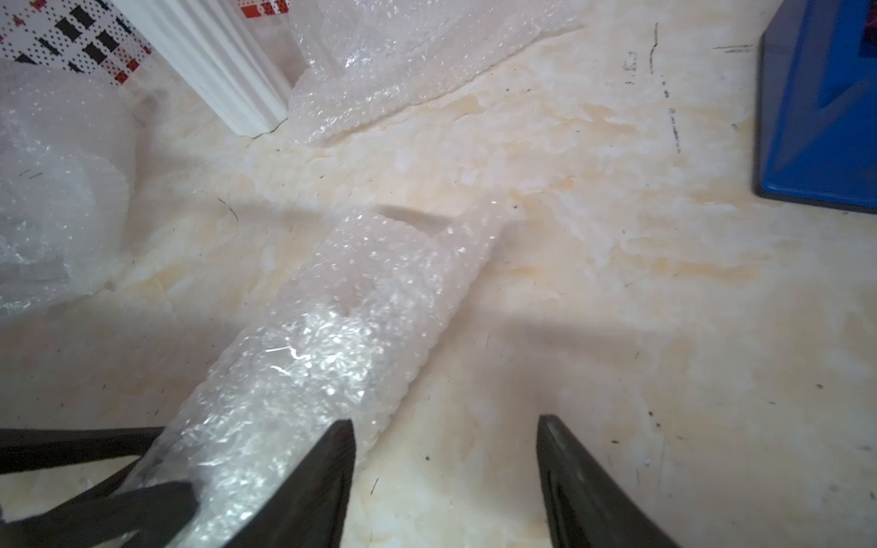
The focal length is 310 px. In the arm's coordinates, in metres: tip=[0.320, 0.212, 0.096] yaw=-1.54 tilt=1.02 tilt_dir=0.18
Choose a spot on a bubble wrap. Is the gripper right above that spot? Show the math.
Bubble wrap: pixel (330, 358)
Going straight down, the gripper lands at: (478, 453)
Error right in the image ≈ -0.068 m
Error up in the image ≈ 0.038 m
Image right, in the arm's axes = (cos(yaw), sin(yaw)) = (cos(-1.54), sin(-1.54)) = (0.031, -1.000)
Image up, in the arm's axes = (-sin(yaw), cos(yaw)) = (1.000, 0.031)
Move = error right * image right + error up * image up = -0.068 * (0.031, -1.000) + 0.038 * (1.000, 0.031) = (0.036, 0.069) m
Target = tip + move = (0.320, 0.212) + (0.036, 0.069) = (0.356, 0.281) m
Distance to move = sqrt(0.036^2 + 0.069^2) = 0.078 m
Lined up (within 0.02 m)? 0.078 >= 0.02, so no
